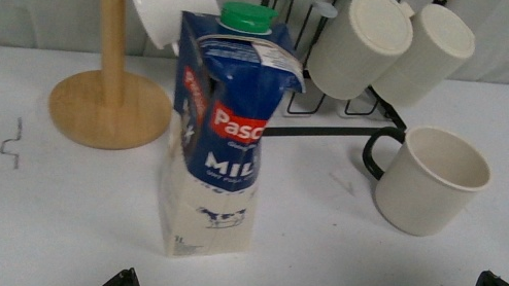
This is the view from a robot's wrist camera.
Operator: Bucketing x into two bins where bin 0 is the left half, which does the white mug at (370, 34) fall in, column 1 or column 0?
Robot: column 1
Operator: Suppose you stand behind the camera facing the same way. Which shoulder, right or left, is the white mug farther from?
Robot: left
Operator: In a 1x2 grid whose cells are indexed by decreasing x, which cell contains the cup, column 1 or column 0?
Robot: column 0
